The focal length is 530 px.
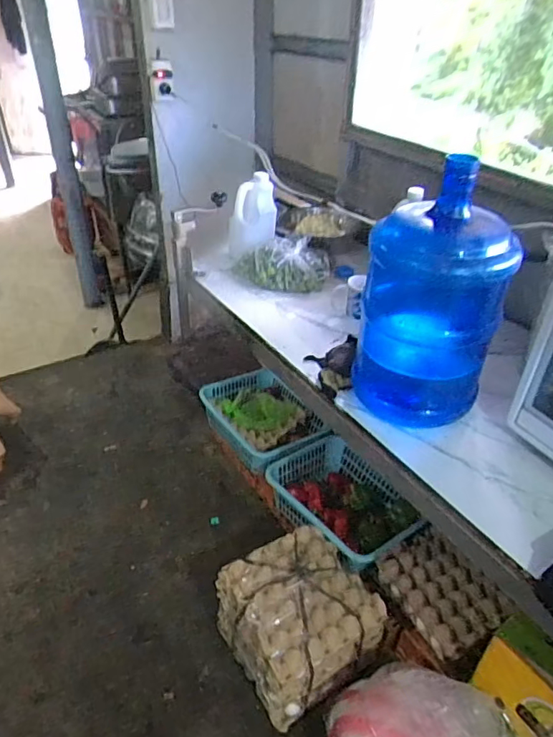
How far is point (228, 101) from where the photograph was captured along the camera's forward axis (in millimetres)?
1731

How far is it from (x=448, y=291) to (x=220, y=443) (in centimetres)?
111.8

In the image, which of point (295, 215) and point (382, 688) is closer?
point (382, 688)

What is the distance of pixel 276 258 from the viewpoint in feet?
4.774

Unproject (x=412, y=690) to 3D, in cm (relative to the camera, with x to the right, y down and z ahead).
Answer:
(25.5, 60.5, 98.7)

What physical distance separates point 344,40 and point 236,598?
1528 mm

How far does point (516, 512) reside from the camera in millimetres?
893

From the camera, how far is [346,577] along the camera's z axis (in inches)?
49.45

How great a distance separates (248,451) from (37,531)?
0.710 metres

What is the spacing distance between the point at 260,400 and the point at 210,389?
0.176 metres

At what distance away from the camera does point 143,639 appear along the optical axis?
1393 mm

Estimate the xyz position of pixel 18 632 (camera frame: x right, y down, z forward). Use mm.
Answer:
(-692, 709, 1411)

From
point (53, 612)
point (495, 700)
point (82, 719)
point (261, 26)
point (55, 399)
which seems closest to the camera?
point (495, 700)

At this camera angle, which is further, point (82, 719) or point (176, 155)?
point (176, 155)

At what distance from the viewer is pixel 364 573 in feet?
4.242

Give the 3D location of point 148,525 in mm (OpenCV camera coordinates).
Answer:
(-410, 504, 1683)

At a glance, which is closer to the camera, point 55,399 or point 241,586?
point 241,586

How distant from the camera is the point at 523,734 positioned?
0.975 metres

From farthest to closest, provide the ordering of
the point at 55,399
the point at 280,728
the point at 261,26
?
the point at 55,399, the point at 261,26, the point at 280,728

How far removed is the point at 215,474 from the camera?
1.789 m

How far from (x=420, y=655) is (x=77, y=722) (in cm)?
83.3

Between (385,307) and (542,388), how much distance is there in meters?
0.333

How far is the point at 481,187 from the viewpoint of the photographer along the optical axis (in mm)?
1616
